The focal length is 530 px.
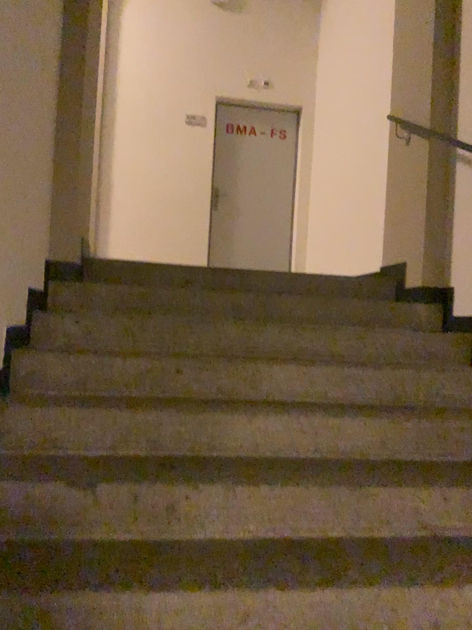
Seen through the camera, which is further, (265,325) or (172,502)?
(265,325)

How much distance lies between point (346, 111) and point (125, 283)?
276 centimetres

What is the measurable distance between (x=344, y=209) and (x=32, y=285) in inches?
120

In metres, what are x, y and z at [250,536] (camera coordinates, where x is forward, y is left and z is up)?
(1.55, -0.05, -0.67)

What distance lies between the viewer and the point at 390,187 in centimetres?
337

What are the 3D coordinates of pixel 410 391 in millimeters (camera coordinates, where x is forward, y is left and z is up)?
(2328, -777, -368)

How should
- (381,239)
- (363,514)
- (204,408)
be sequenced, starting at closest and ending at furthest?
(363,514) → (204,408) → (381,239)

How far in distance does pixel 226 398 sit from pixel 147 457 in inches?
18.7

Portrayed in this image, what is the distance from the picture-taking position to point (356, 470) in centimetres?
176

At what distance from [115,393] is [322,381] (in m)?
0.88

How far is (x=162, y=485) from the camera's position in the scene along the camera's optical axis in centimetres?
158

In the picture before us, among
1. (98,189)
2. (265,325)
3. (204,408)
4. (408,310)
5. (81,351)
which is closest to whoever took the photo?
(204,408)

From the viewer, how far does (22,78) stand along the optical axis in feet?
6.37

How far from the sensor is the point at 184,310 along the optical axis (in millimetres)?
2715

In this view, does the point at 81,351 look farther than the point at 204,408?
Yes

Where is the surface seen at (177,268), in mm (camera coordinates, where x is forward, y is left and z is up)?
(2959, 327, 224)

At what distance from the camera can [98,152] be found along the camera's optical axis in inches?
123

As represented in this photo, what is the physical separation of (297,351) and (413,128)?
5.48 feet

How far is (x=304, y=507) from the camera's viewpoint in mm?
1597

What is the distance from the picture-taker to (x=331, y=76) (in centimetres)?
484

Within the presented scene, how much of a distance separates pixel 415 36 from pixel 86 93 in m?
2.02

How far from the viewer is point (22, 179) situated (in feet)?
6.42
